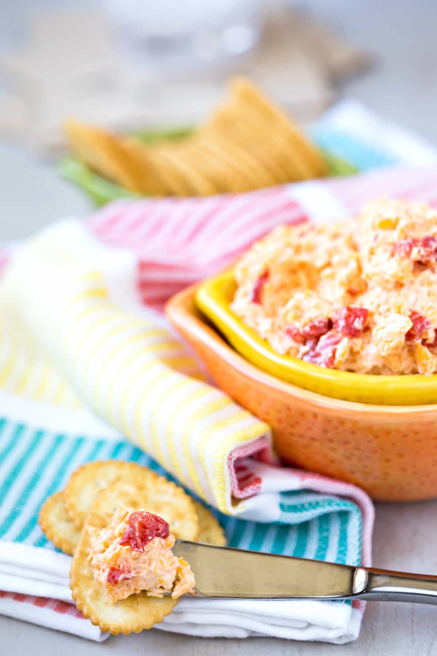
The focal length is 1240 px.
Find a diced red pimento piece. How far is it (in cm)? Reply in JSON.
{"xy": [144, 530], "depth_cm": 34.2}
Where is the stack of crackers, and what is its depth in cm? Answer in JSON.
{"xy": [206, 152], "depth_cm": 56.2}
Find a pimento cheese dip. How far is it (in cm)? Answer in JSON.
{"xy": [137, 557], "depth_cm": 33.8}
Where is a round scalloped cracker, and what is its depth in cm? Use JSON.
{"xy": [99, 519], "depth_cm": 35.9}
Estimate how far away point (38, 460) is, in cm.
40.8
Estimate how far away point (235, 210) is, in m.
0.472
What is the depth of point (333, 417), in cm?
35.9
